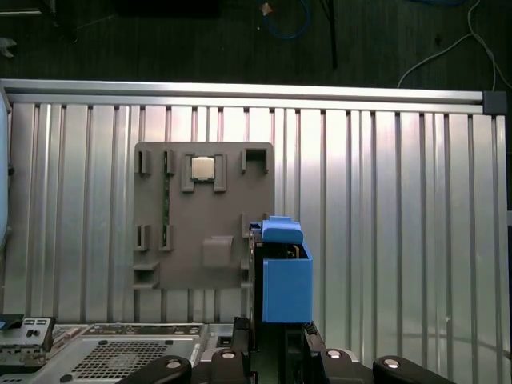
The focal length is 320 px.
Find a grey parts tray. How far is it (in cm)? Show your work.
Location: (200, 192)
Edge pixels: (204, 143), (204, 287)
Apparent size = 287 − 143 = 144 px
Physical size ≈ 21.3 cm
Distance from the camera = focal length × physical size / apparent size = 320 × 21.3 / 144 = 47.3 cm
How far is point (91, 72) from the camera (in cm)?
128.5
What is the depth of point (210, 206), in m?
0.468
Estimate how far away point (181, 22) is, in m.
1.308
